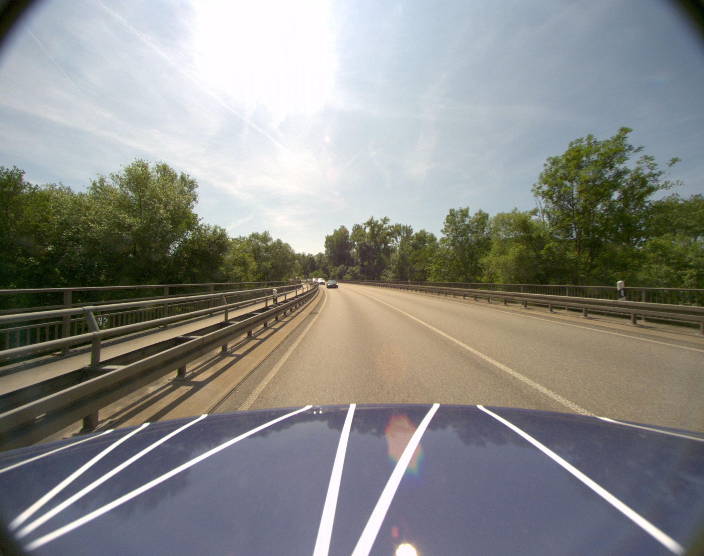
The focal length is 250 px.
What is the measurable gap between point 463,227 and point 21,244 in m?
40.5

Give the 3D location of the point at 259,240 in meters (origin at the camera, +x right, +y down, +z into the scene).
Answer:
(-20.61, -8.77, 54.32)

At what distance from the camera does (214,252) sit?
73.4 feet

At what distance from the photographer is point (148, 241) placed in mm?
17536

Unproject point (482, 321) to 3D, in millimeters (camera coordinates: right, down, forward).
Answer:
(4698, 1469, 9016)

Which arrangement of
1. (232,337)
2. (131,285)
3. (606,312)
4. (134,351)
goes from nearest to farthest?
(232,337) → (134,351) → (606,312) → (131,285)

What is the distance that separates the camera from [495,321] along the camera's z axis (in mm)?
8892

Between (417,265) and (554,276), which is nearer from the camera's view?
(554,276)

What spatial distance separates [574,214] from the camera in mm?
14154

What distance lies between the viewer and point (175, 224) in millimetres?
19350

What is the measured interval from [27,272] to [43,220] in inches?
150

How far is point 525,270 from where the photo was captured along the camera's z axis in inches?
690

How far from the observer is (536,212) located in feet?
56.4

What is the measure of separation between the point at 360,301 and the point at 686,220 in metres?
65.7

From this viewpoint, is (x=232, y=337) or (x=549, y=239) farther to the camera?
(x=549, y=239)

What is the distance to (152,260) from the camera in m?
17.7

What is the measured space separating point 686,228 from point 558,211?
174 feet

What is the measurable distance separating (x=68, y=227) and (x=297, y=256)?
148 feet

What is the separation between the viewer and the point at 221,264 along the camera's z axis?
22665 mm

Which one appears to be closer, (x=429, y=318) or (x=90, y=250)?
(x=429, y=318)

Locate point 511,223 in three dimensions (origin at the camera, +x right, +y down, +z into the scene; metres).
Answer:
(11.98, -4.38, 18.71)

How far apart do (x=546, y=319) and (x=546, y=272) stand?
35.0 feet

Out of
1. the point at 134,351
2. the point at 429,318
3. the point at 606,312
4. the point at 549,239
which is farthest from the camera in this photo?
the point at 549,239
